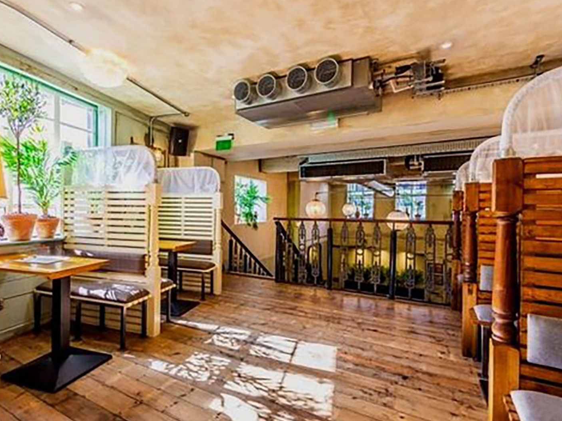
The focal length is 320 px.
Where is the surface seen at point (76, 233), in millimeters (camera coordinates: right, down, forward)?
(-2218, 248, 3351)

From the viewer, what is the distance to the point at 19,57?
3105mm

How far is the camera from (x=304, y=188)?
1022 centimetres

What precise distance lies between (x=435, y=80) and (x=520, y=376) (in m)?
2.94

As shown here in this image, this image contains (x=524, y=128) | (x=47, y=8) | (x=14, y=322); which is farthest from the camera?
(x=14, y=322)

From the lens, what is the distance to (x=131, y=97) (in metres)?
4.23

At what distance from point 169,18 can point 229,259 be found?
15.4 ft

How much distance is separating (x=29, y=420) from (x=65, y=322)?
0.79m

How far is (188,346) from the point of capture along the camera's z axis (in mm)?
2875

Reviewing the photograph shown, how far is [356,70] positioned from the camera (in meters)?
3.24

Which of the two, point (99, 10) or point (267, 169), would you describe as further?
point (267, 169)

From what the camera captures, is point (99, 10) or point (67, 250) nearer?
point (99, 10)

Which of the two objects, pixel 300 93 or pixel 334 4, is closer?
pixel 334 4

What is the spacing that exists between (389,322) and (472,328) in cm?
96

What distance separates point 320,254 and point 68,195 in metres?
4.00

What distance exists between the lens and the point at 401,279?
1063 centimetres

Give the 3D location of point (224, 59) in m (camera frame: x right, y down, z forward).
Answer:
(-0.59, -1.54, 3.28)

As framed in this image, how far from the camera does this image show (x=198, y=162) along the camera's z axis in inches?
223

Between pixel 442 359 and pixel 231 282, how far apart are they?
3.41m

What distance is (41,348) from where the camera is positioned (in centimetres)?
272

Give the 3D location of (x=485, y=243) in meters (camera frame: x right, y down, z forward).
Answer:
(1.70, 0.28, 2.81)

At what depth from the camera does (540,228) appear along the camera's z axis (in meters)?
1.49

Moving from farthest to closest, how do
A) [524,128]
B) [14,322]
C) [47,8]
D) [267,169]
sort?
[267,169] → [14,322] → [47,8] → [524,128]
